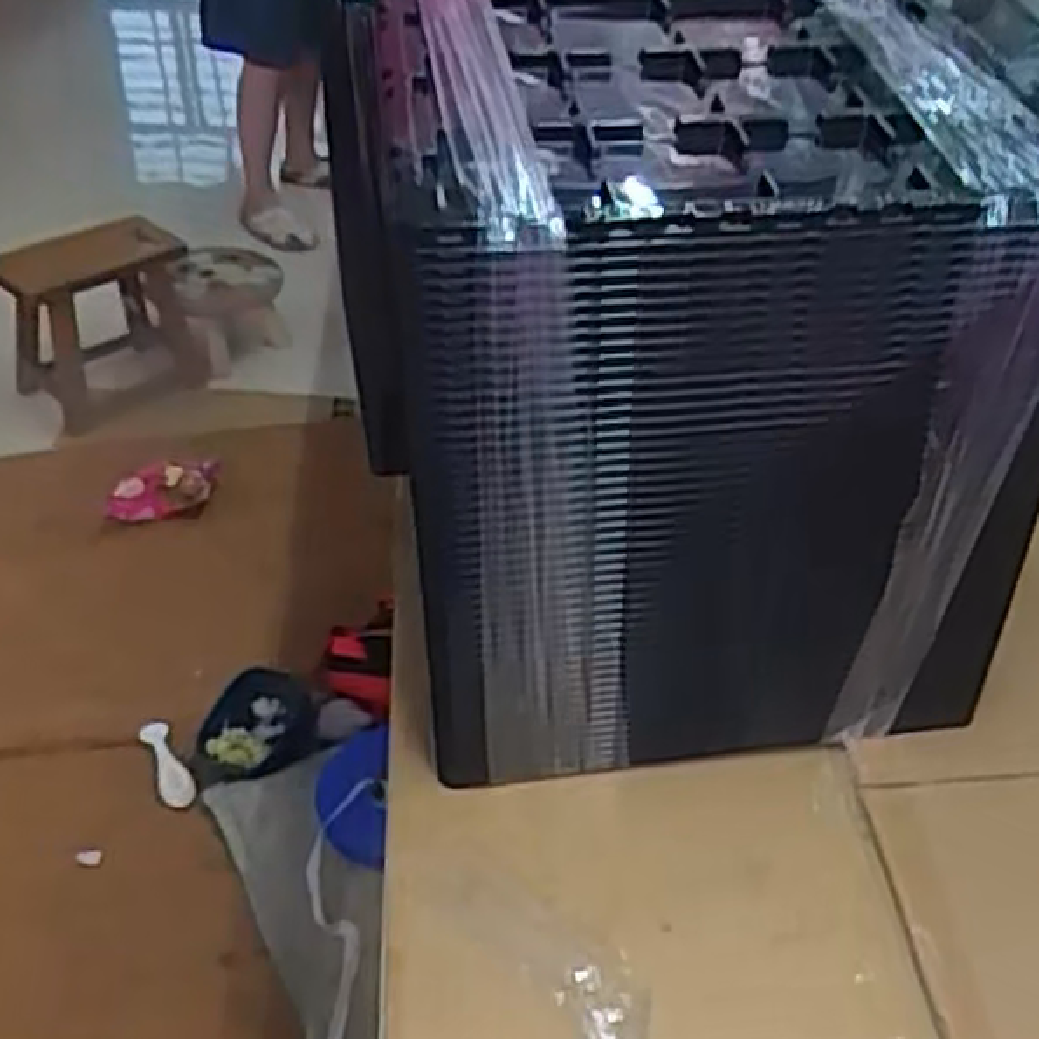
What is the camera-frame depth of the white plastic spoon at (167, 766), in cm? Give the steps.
Opposite edges: (154, 721), (184, 810)
True span across the view: about 13.1 cm
Span in pixels = sqrt((184 - 154)^2 + (810 - 721)^2) = 94 px
Focal length: about 1240 px
Depth = focal length * true span / span in pixels = 1240 * 13.1 / 94 = 172.8 cm
